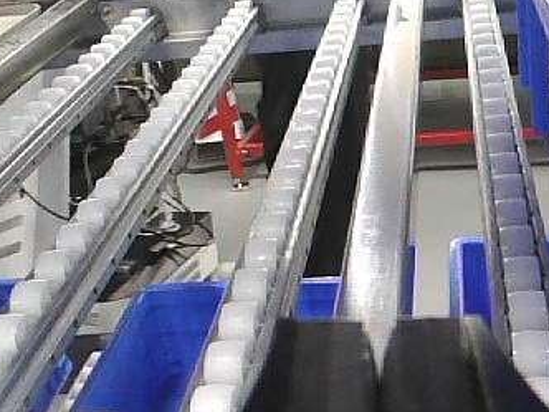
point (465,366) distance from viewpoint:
99 mm.
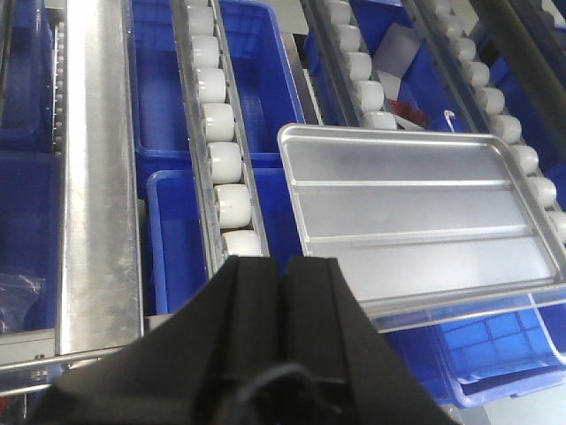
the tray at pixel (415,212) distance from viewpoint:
342 mm.
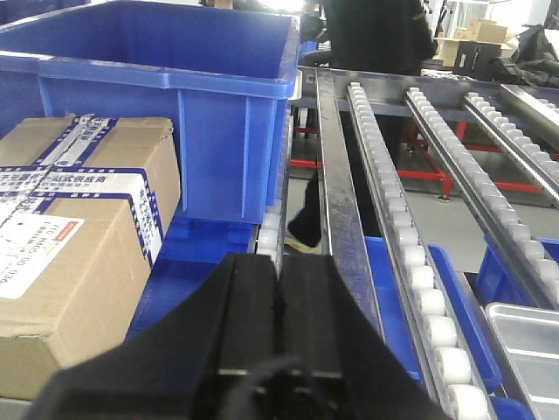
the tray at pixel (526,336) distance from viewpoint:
423 mm.
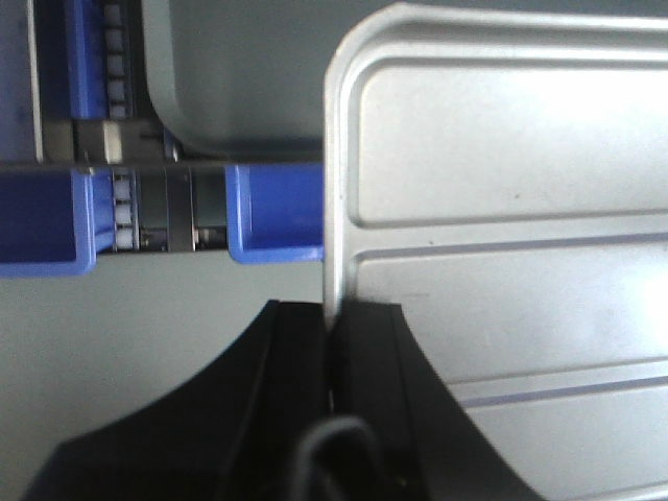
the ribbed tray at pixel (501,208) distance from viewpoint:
132 mm.
